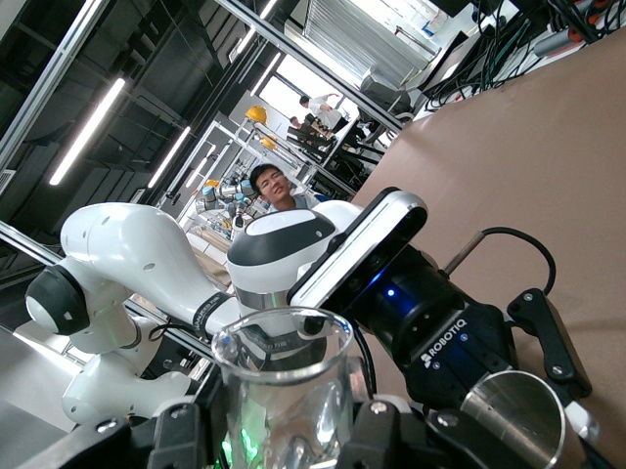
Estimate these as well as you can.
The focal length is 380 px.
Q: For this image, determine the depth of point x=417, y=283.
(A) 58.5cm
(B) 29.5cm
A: B
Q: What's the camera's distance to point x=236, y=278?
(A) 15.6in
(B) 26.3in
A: A
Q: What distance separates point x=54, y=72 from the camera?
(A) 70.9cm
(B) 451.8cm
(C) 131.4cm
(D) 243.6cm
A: C
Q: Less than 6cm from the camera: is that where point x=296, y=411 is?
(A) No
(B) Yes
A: A
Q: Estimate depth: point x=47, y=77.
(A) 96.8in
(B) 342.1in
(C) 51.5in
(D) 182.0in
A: C
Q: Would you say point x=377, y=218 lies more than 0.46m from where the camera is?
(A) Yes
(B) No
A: B
